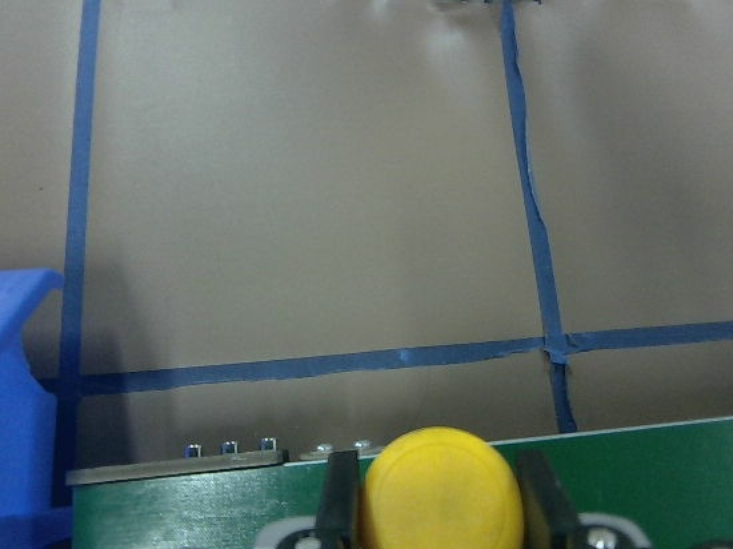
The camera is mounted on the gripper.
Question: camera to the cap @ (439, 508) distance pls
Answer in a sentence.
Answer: The depth of the cap @ (439, 508) is 0.137 metres.

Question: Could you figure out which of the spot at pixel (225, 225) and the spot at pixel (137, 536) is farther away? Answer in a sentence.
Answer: Between the spot at pixel (137, 536) and the spot at pixel (225, 225), the one that lies farther from the camera is the spot at pixel (225, 225).

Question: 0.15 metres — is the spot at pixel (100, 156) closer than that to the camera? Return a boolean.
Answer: false

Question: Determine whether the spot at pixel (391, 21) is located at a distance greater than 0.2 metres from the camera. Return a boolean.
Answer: true

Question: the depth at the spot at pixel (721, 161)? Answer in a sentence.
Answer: Along the camera's viewing axis, the spot at pixel (721, 161) is 0.351 metres out.

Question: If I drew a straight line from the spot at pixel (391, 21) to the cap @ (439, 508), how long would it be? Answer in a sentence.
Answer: In the real scene, the spot at pixel (391, 21) and the cap @ (439, 508) are separated by 0.313 metres, point to point.

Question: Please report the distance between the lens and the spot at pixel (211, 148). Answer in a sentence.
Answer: From the lens, the spot at pixel (211, 148) is about 0.348 metres away.

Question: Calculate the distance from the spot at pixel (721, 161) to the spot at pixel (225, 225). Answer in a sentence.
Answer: Going straight from the spot at pixel (721, 161) to the spot at pixel (225, 225) covers 0.285 metres.

